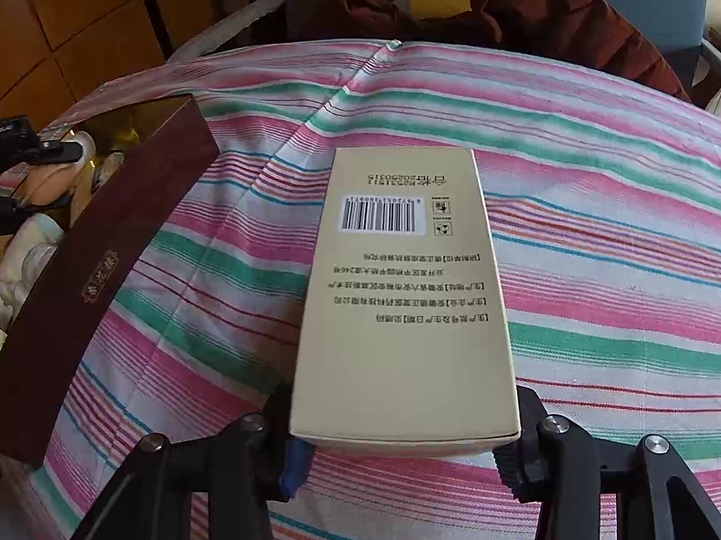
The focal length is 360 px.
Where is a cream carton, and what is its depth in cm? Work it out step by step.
Location: (405, 298)
Edges: (305, 300), (503, 303)
Size in pixels = sqrt((503 - 305)^2 + (303 - 300)^2) = 198 px
Real size ≈ 4.7 cm
Distance = focal length * real size / size in pixels = 360 * 4.7 / 198 = 8.5 cm
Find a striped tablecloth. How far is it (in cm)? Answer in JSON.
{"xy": [664, 275], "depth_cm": 15.6}
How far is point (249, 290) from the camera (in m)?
0.159
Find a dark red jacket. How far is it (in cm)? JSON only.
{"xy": [567, 16], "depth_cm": 37.3}
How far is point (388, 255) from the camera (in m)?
0.088
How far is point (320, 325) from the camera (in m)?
0.079
